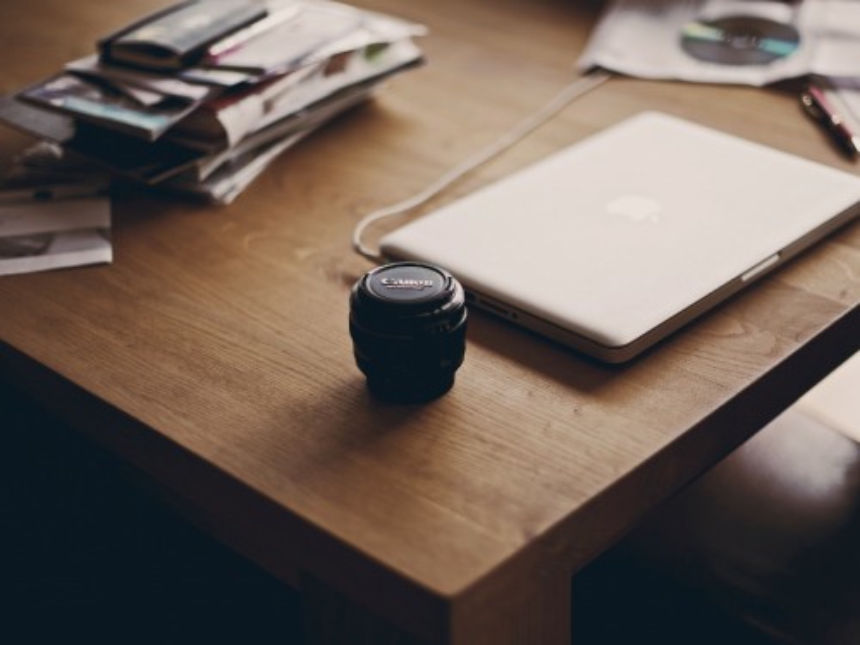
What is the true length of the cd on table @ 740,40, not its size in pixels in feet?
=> 0.4 feet
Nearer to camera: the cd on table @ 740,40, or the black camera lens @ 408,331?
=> the black camera lens
